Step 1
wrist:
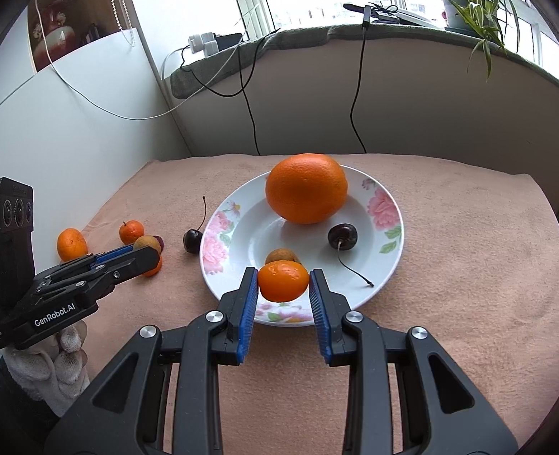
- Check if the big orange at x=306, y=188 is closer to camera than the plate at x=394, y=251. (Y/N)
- N
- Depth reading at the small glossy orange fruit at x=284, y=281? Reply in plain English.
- That's 112 mm.
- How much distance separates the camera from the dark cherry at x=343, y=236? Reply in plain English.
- Depth: 176 mm.
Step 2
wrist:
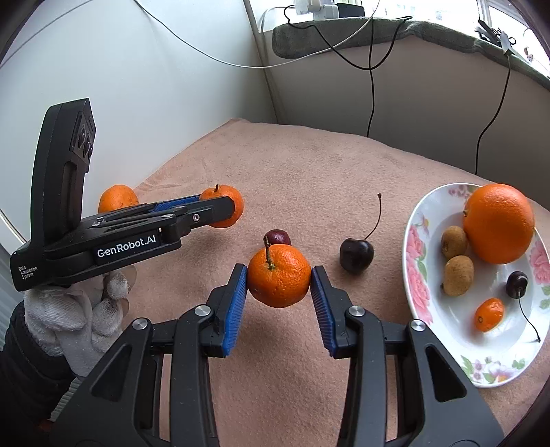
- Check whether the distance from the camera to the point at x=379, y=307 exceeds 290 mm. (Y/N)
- N
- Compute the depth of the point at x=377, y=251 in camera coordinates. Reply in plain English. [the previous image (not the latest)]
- The point at x=377, y=251 sits about 159 mm away.
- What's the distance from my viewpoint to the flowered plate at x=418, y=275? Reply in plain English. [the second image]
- Somewhere near 114 mm.
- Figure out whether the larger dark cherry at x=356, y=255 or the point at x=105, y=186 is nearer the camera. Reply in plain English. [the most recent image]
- The larger dark cherry at x=356, y=255 is in front.
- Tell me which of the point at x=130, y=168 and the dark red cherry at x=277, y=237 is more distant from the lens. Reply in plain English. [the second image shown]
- The point at x=130, y=168 is the more distant one.
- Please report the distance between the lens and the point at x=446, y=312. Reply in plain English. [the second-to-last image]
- I'd say 125 mm.
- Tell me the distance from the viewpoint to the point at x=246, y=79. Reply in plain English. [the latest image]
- Somewhere near 413 mm.
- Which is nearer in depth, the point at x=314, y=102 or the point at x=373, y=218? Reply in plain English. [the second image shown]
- The point at x=373, y=218, it seems.
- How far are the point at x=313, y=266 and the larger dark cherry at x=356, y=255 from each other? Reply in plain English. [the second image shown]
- It comes to 39 mm.
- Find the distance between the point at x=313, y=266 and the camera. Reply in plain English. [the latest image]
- The depth is 167 mm.
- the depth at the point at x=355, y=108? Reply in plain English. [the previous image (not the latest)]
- It's about 350 mm away.
